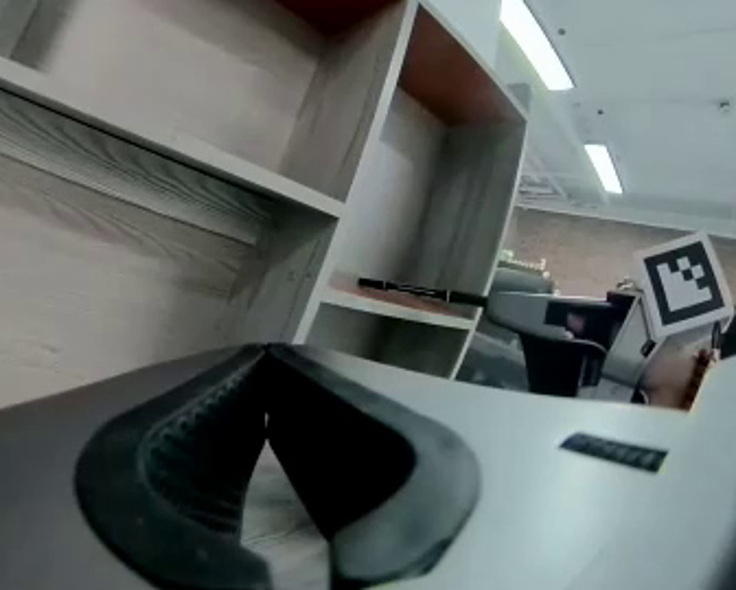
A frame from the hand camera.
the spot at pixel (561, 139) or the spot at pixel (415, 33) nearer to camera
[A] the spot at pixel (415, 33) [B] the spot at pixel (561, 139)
A
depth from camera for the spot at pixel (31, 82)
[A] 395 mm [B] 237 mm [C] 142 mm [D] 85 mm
D
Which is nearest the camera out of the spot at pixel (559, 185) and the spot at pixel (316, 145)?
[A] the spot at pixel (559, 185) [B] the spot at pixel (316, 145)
B
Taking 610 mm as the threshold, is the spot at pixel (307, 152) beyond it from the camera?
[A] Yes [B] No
B
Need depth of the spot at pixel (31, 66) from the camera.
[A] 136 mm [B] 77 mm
A
